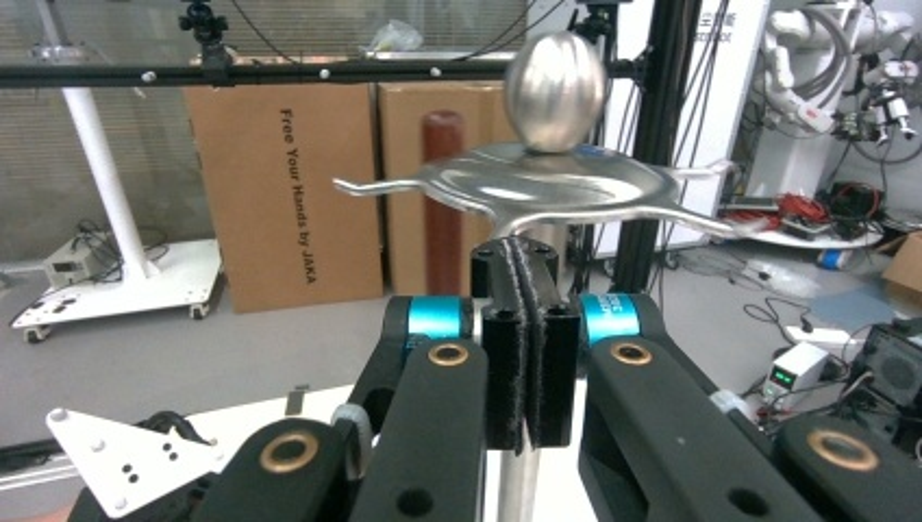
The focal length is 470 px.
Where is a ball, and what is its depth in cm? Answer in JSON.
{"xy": [557, 75], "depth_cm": 13.7}
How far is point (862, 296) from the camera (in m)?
2.13
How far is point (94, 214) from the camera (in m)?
2.33
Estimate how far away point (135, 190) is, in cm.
238.1
